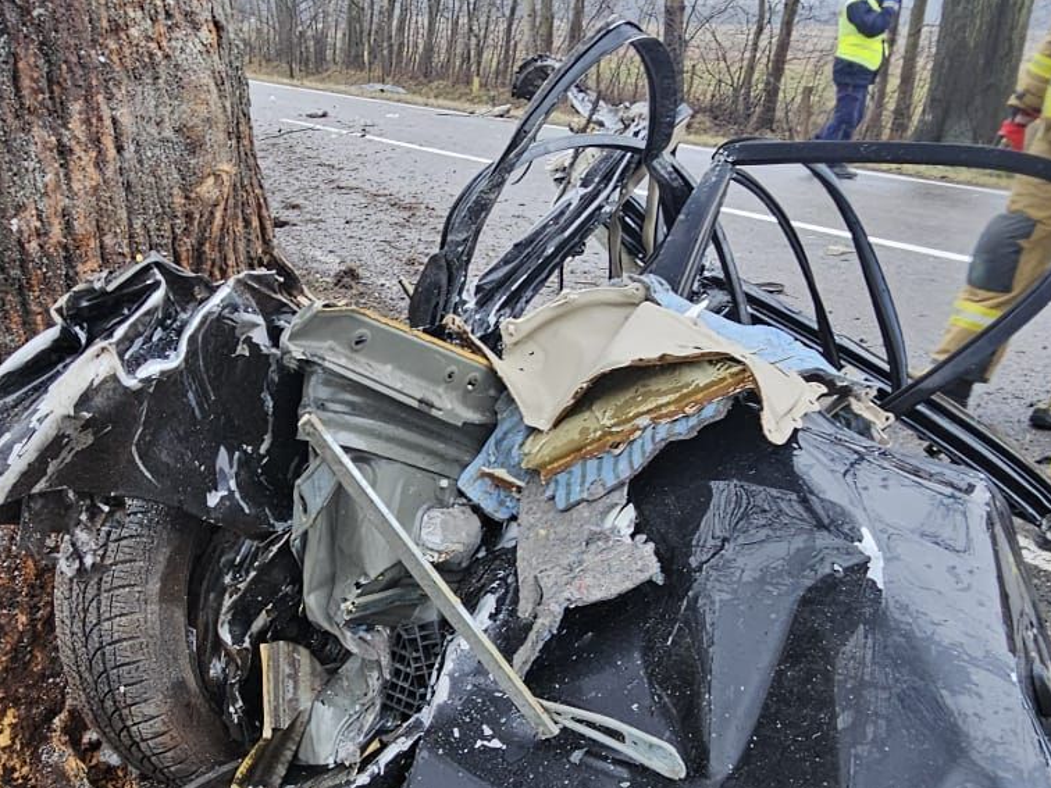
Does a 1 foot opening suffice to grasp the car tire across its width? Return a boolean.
True
